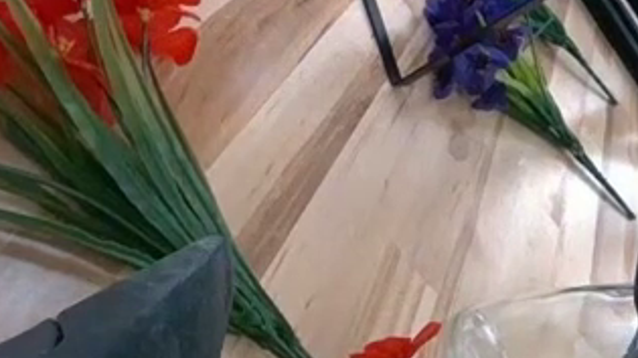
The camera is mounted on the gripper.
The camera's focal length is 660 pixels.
Question: Am I right that pixel (436, 138) is closer to the camera than pixel (333, 300), or not?
Options: No | Yes
Answer: No

Question: What's the distance to pixel (424, 253) from the camera position?
Options: 675 millimetres | 172 millimetres | 341 millimetres
Answer: 341 millimetres

Question: Depth-wise, which is further back, pixel (106, 33) or pixel (408, 174)?
Options: pixel (408, 174) | pixel (106, 33)
Answer: pixel (408, 174)

Question: Give me the depth of pixel (171, 239).
Options: 221 millimetres | 432 millimetres
Answer: 221 millimetres

Question: How far does the camera sit from pixel (503, 259)?
Options: 393 millimetres | 236 millimetres | 1093 millimetres | 655 millimetres
Answer: 393 millimetres

Question: Find the distance between pixel (436, 138) and pixel (424, 253).
Options: 630 millimetres | 82 millimetres | 162 millimetres | 319 millimetres
Answer: 82 millimetres

Question: How far apart are pixel (171, 239) and pixel (106, 33) in real space, point to point?
Options: 32 millimetres | 22 millimetres | 68 millimetres | 47 millimetres
Answer: 68 millimetres

